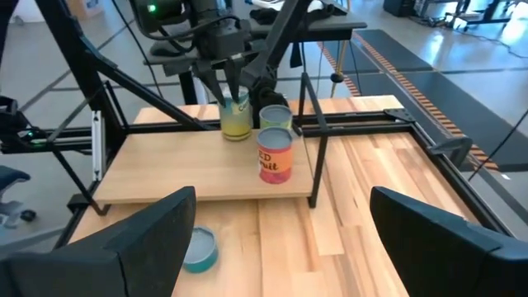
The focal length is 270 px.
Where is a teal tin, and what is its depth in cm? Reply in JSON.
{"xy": [200, 250], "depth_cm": 41.8}
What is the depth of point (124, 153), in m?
0.574
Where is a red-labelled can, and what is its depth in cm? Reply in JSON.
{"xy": [275, 162], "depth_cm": 45.9}
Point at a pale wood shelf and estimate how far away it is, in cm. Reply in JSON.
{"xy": [166, 176], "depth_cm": 51.7}
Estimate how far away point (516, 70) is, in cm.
294.1
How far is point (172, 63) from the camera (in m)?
0.428
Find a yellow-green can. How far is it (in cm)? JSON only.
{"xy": [236, 118], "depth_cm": 55.3}
